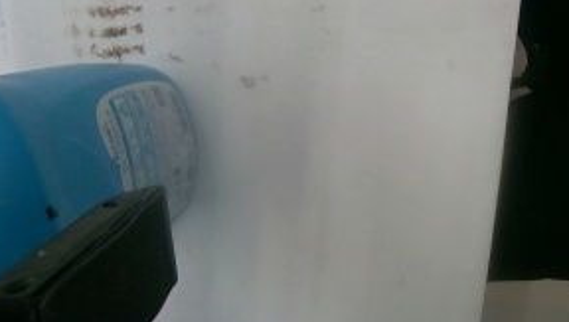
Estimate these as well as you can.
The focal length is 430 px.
Question: what is distance of the bottle seen at 28,161 to the camera
Use cm.
Answer: 11.5 cm.

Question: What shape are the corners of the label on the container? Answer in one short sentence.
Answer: The label's corners are rounded.

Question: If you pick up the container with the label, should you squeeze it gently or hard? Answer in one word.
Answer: Gently

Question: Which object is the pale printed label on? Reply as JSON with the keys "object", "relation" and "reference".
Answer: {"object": "pale printed label", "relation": "on", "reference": "blue bottle"}

Question: Give me the range from the camera to the spot at 481,275. Use cm.
Answer: 28.0 cm.

